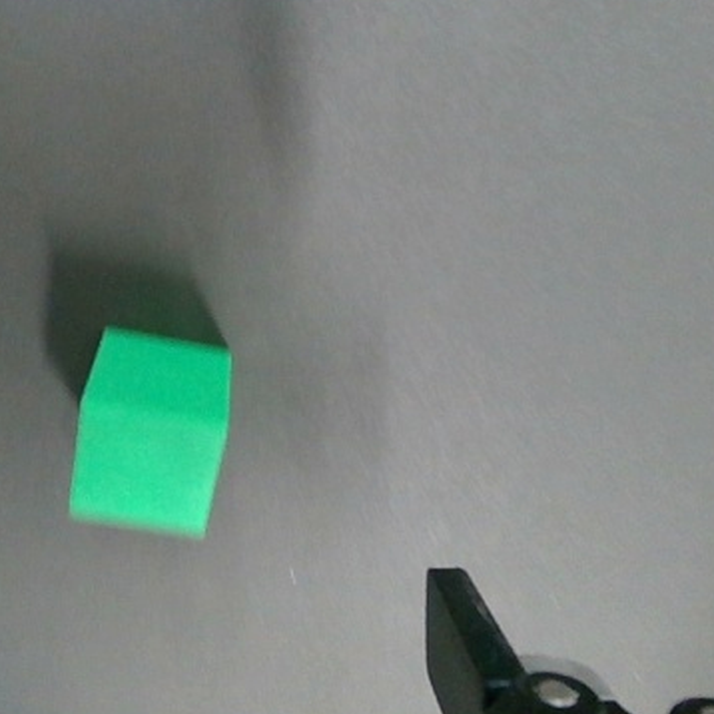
Exercise: find the lateral displacement from the fingertips to the green cube.
Answer:
Left 12 millimeters.
Is the gripper going to be short of the green cube even after moving 10 millimeters in the direction it points? (Y/N)
Answer:
Y.
